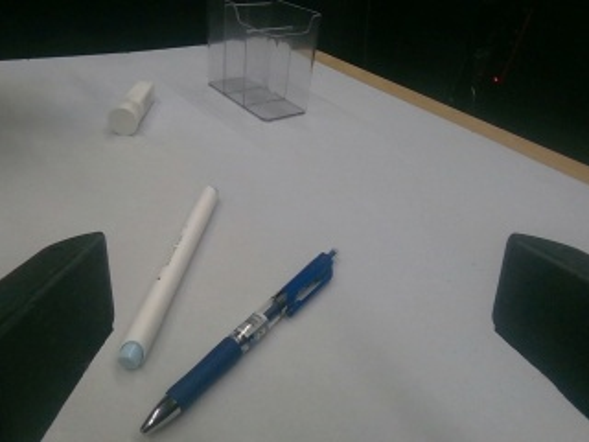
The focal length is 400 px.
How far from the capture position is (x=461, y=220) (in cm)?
31.9

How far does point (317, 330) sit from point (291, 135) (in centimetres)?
23.7

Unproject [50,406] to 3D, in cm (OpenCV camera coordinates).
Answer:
(-4.0, 3.1, 6.3)

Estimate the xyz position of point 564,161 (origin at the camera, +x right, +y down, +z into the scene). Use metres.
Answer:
(0.296, -0.066, 0.469)

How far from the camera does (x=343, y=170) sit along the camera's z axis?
0.358m

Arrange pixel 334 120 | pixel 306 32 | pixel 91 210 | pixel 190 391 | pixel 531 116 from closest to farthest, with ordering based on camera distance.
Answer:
pixel 190 391, pixel 91 210, pixel 306 32, pixel 334 120, pixel 531 116

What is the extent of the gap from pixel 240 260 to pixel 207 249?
2.3cm

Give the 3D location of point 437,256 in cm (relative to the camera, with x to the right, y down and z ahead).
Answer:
(9.5, 2.4, 27.9)

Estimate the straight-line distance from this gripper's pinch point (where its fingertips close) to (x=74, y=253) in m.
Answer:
0.057

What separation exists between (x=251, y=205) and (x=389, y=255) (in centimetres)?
10.4

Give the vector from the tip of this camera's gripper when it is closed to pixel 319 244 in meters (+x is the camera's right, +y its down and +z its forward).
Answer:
(0.018, 0.009, 0.160)

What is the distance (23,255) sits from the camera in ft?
0.735

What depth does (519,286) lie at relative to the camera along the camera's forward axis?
8.5 cm

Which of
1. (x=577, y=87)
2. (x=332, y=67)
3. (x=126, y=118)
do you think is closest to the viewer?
(x=126, y=118)

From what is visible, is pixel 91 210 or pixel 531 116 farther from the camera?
pixel 531 116

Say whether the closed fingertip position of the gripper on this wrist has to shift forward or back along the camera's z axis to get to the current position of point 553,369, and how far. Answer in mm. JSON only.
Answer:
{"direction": "back", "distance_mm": 33}

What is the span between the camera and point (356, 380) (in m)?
0.194

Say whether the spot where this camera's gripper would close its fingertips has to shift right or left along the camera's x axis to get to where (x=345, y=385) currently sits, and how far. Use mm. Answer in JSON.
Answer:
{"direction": "right", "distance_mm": 25}

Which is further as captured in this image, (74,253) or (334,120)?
(334,120)

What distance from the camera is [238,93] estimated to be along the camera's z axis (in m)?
0.435

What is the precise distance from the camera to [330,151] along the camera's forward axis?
1.263ft

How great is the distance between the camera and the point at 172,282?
0.698 feet

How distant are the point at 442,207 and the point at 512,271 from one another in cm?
25.5

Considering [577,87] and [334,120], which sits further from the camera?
[577,87]

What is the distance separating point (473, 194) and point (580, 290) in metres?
0.299

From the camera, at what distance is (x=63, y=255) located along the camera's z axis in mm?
72

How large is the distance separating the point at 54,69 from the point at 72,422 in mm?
460
